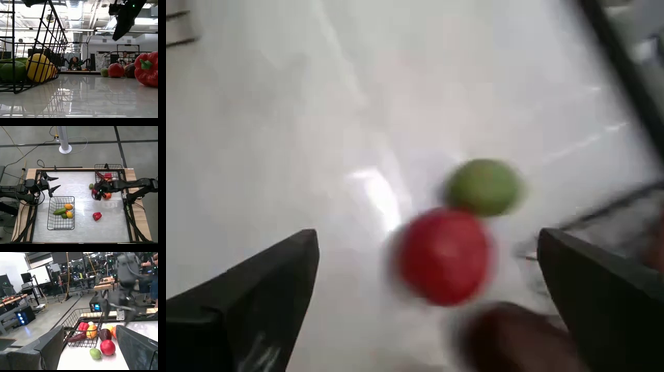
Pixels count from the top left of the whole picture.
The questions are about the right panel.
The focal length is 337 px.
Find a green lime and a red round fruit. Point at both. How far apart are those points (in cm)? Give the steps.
Green lime: pixel (484, 186), depth ~ 23.9 cm
Red round fruit: pixel (444, 256), depth ~ 20.5 cm
Gap in the image plane ~ 5.4 cm
Depth gap = 23.9 - 20.5 = 3.4 cm
Distance = sqrt(gap in the image plane**2 + depth gap**2) = sqrt(5.4**2 + 3.4**2) = 6.4 cm
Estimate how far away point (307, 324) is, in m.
0.236
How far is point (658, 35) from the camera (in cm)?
33.7
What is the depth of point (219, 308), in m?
0.060
